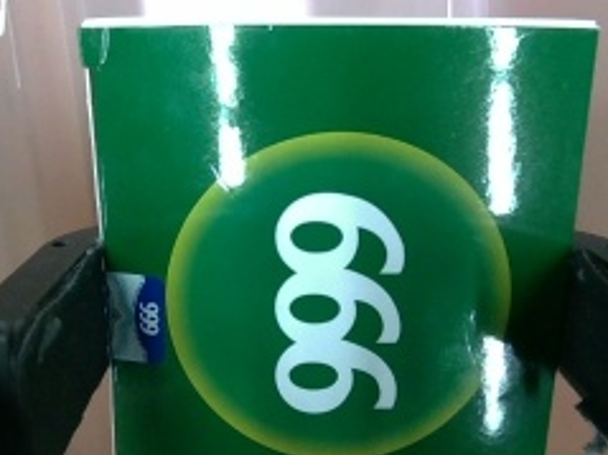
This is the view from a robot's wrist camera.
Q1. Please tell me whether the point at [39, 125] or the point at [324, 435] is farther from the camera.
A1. the point at [39, 125]

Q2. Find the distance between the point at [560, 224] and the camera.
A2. 8.4 centimetres

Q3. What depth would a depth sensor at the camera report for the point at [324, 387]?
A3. 8.8 centimetres

